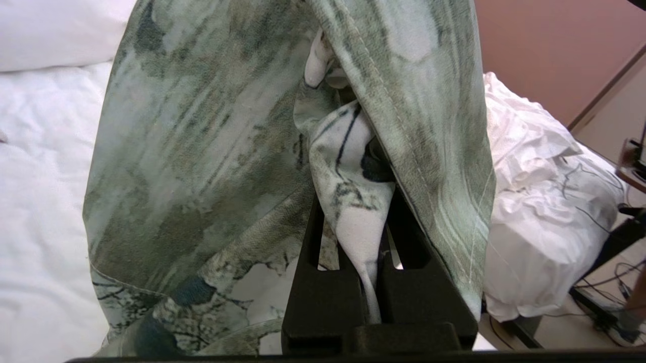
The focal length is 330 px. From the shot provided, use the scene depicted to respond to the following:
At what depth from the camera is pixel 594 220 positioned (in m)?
1.003

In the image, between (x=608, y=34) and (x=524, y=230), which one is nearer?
(x=524, y=230)

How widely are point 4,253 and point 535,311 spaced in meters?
1.229

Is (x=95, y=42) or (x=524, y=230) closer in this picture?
(x=95, y=42)

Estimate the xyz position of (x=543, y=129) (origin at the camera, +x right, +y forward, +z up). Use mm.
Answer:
(821, 1201, 205)

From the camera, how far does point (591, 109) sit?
6.670 feet

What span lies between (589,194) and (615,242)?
181 mm

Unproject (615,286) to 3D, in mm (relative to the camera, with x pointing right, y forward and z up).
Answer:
(1470, 1612, -514)

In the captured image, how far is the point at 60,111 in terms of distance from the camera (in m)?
0.622

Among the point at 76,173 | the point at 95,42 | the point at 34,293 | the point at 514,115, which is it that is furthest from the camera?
the point at 514,115

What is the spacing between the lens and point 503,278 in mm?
968

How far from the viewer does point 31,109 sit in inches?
23.71

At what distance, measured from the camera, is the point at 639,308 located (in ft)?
4.616

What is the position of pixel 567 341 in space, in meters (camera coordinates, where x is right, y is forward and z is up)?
(1.029, 1.349, -0.662)

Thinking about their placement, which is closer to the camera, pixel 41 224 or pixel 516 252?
pixel 41 224

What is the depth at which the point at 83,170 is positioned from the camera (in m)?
0.538

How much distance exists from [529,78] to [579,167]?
98.8 cm

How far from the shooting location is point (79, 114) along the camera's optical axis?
0.634m

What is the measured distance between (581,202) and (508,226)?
343 mm

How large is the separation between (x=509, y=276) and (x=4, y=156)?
119.1 centimetres

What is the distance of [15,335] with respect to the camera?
34.3 centimetres

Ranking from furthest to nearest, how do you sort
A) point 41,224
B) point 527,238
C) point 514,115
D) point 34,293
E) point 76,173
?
point 514,115 > point 527,238 > point 76,173 > point 41,224 > point 34,293

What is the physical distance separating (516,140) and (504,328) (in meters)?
0.789
